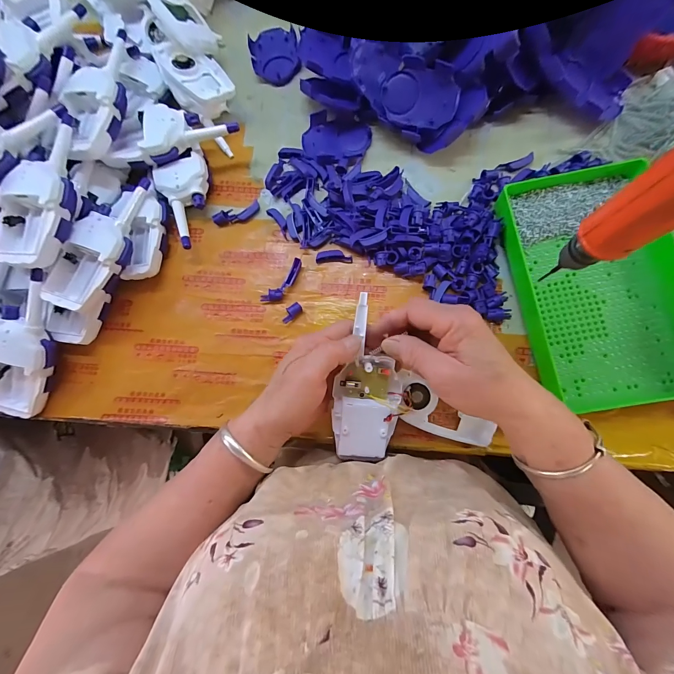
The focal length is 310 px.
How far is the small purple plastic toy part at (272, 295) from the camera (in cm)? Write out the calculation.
Edge pixels: (260, 296), (284, 296)
Actual size ≈ 2.8 cm
Size in the image = 284 − 260 = 24 px
Distance from the camera = focal length × actual size ÷ size in the image = 310 × 2.8 ÷ 24 = 36.2 cm
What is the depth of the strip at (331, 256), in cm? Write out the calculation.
Edge pixels: (315, 257), (352, 256)
Actual size ≈ 4.4 cm
Size in the image = √((352 − 315)² + (257 − 256)²) = 37 px
Distance from the camera = focal length × actual size ÷ size in the image = 310 × 4.4 ÷ 37 = 36.9 cm
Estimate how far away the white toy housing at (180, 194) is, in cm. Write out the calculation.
Edge pixels: (153, 168), (190, 248)
Actual size ≈ 10.7 cm
Size in the image = √((190 − 153)² + (248 − 168)²) = 88 px
Distance from the camera = focal length × actual size ÷ size in the image = 310 × 10.7 ÷ 88 = 37.7 cm
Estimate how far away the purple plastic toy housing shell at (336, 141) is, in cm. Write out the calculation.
Edge pixels: (304, 132), (365, 153)
Actual size ≈ 8.1 cm
Size in the image = √((365 − 304)² + (153 − 132)²) = 65 px
Distance from the camera = focal length × actual size ÷ size in the image = 310 × 8.1 ÷ 65 = 38.6 cm
